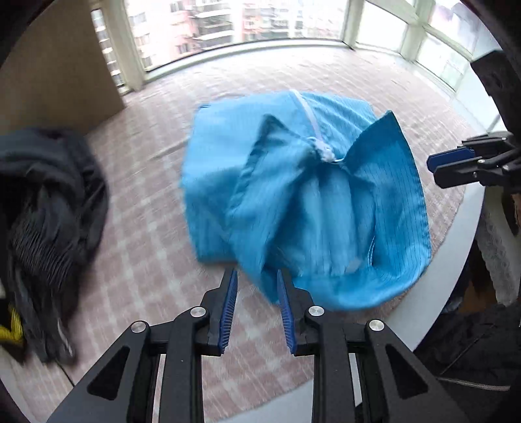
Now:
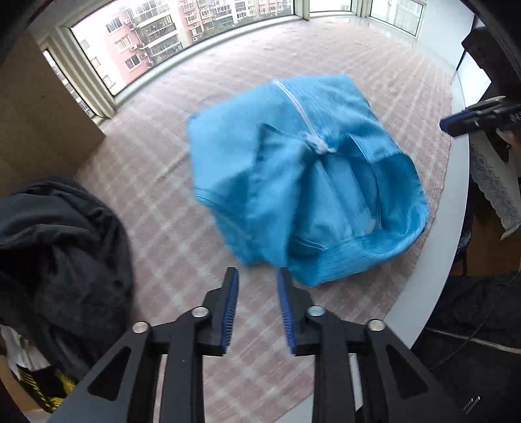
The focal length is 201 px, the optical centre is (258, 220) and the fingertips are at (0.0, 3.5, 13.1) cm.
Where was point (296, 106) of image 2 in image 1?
[308, 114]
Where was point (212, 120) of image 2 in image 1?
[220, 112]
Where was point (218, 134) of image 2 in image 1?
[221, 128]
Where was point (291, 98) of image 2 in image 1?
[305, 106]
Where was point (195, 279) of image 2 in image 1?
[151, 259]
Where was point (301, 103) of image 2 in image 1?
[313, 113]
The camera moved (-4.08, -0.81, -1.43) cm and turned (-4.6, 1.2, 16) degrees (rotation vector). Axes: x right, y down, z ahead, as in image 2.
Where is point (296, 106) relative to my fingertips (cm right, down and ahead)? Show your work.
Match in image 1: (308, 114)
Lens distortion: too large to triangulate
Depth by eye ≈ 20.5 cm
Right of the camera ≈ 4.5 cm
Down from the camera ≈ -13.3 cm
Offset = (right, down, depth) − fingertips = (4.5, -13.3, 20.5) − (0.0, 3.5, 13.1) = (4.5, -16.8, 7.4) cm
Between the fingers? no
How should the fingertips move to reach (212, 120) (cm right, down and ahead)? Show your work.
Match in image 1: (220, 112)
Lens distortion: too large to triangulate
Depth by eye ≈ 23.2 cm
Right of the camera ≈ -6.0 cm
Down from the camera ≈ -12.9 cm
Offset = (right, down, depth) − fingertips = (-6.0, -12.9, 23.2) − (0.0, 3.5, 13.1) = (-6.0, -16.4, 10.1) cm
Between the fingers? no
